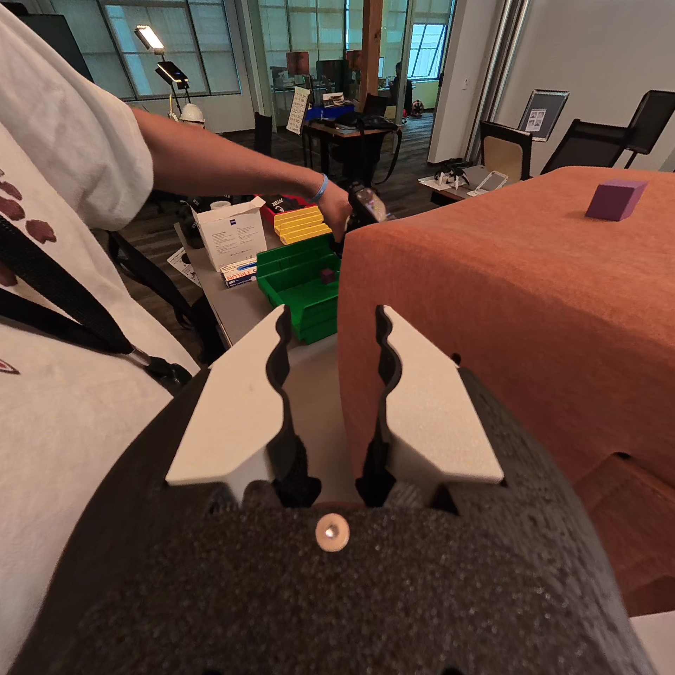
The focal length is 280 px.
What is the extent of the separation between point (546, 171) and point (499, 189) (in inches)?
114.30

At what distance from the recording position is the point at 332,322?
536 millimetres

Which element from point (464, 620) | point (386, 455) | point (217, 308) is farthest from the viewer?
point (217, 308)

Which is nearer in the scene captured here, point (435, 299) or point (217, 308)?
point (435, 299)

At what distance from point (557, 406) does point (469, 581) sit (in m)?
0.14

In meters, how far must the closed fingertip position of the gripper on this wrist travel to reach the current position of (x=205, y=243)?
1.19

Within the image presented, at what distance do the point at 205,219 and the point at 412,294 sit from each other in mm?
1140

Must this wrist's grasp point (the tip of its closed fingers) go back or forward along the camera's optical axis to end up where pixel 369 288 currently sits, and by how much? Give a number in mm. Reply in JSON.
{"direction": "forward", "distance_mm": 76}

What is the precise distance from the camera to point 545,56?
142.80 inches

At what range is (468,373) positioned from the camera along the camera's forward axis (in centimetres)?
9.1

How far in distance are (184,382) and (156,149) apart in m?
0.36

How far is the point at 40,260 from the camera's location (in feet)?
0.52

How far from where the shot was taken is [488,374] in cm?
17.2

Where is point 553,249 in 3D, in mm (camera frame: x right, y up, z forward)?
(141, 58, 185)

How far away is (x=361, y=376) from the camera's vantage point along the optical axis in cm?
24.9

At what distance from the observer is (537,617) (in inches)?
1.59

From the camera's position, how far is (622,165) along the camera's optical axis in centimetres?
332.3

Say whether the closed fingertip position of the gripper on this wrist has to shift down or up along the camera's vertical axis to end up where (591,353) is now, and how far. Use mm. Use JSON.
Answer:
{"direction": "down", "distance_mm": 23}

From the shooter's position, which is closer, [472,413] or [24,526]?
[472,413]

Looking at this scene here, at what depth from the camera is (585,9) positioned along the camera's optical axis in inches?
125.82

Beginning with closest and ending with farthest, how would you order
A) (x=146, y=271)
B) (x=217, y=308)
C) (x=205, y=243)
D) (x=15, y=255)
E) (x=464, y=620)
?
1. (x=464, y=620)
2. (x=15, y=255)
3. (x=217, y=308)
4. (x=146, y=271)
5. (x=205, y=243)

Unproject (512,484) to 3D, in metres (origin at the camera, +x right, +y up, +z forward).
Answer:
(0.038, -0.031, 0.061)

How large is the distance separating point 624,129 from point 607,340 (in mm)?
3077

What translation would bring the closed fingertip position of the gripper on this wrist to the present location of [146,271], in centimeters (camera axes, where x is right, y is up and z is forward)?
(-70.4, 22.9, 89.1)

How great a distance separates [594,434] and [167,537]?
7.20 inches

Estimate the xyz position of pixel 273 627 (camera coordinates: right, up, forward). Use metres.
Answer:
(-0.009, -0.041, 0.040)
